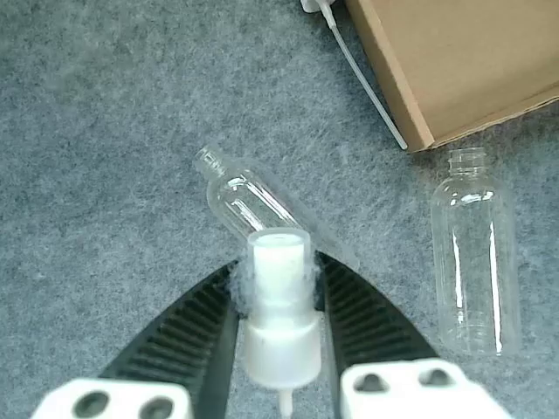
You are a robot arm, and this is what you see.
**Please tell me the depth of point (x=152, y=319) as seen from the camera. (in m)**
0.270 meters.

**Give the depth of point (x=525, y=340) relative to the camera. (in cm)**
24.3 centimeters.

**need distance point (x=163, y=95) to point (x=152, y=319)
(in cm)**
14.9 centimeters.

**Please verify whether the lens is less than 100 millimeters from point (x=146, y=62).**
No.

